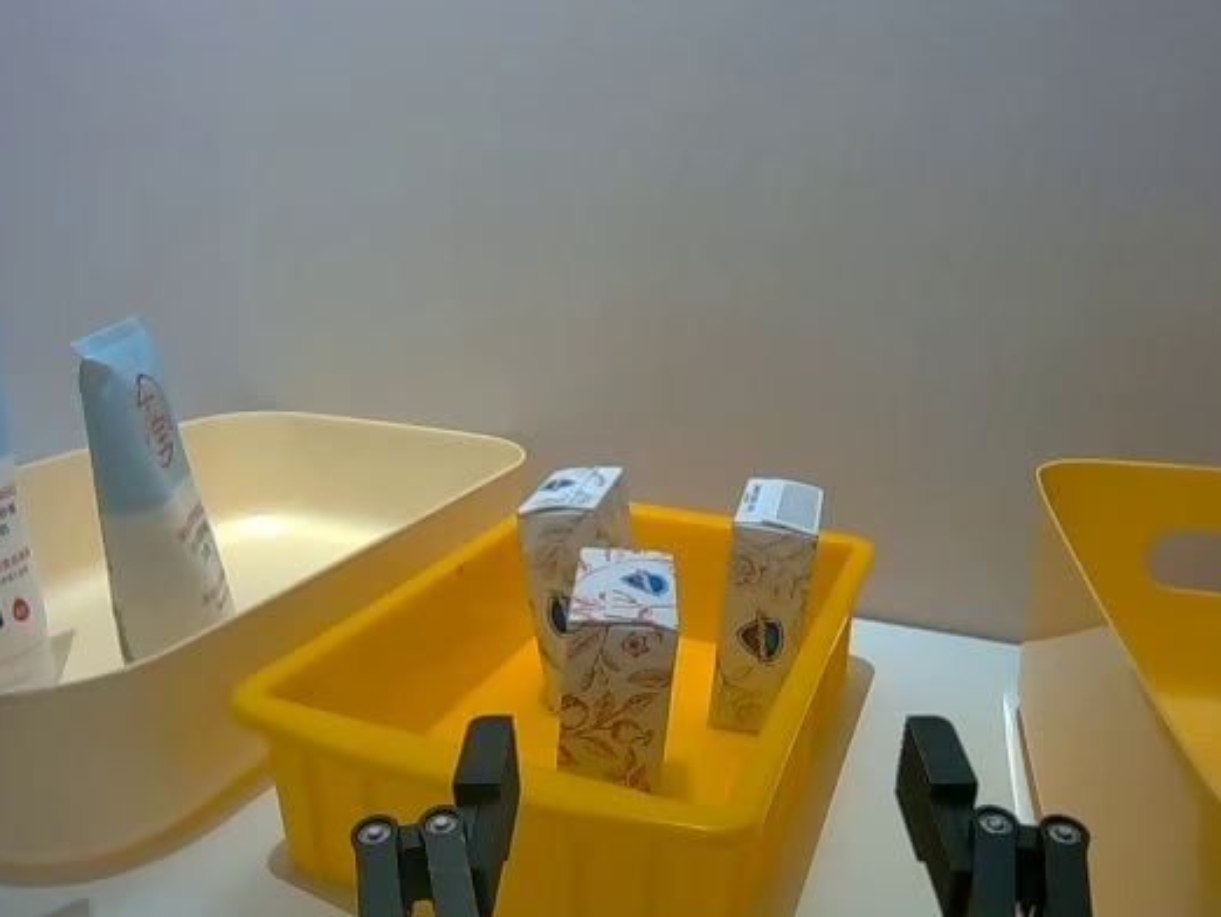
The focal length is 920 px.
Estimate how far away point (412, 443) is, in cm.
59.4
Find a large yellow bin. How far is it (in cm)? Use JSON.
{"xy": [1215, 731], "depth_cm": 42.2}
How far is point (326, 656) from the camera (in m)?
0.331
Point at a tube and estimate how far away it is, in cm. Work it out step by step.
Position in the image: (169, 585)
Edge pixels: (98, 497), (191, 474)
Size in pixels = sqrt((191 - 98)^2 + (497 - 474)^2) = 96 px
Physical size ≈ 3.9 cm
Distance = focal length * physical size / size in pixels = 920 * 3.9 / 96 = 37.4 cm
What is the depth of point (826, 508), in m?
0.519
